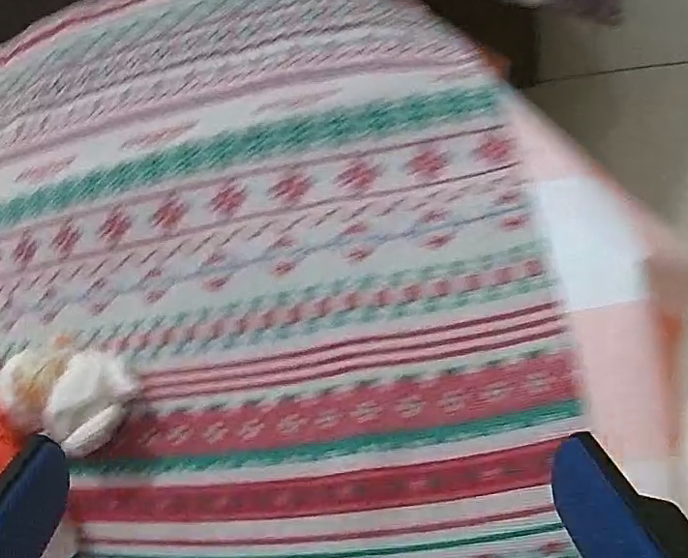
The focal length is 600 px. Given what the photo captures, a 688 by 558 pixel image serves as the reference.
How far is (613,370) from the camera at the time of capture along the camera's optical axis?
18.8cm

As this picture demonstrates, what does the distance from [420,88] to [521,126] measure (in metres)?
0.049

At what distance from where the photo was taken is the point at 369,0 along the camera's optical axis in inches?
12.24

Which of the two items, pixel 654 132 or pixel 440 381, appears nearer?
pixel 440 381

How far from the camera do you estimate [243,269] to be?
0.794ft

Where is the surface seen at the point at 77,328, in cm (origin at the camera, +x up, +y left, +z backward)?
(-2.3, 12.2, -25.5)

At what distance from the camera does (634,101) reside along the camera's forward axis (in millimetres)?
533

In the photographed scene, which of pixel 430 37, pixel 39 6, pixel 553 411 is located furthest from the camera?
pixel 39 6

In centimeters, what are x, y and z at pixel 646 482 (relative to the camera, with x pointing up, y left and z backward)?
(-6.6, -10.0, -17.0)

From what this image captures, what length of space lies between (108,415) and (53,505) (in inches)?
4.41

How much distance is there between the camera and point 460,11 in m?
0.445

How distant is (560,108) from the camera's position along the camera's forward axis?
55.1 cm

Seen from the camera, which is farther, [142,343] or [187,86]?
[187,86]

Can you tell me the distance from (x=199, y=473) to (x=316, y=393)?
55 millimetres

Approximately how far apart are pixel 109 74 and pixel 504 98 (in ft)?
0.738

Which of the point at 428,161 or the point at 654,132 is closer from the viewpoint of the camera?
the point at 428,161

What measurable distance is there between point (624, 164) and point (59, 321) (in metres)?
0.487

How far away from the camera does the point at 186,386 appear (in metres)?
0.228

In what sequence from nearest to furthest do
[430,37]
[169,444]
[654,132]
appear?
[169,444], [430,37], [654,132]

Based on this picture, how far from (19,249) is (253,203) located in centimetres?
13.4

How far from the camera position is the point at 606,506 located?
0.089 metres

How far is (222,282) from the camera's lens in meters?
0.243

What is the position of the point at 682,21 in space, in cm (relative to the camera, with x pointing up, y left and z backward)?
(29.1, -39.1, -55.7)
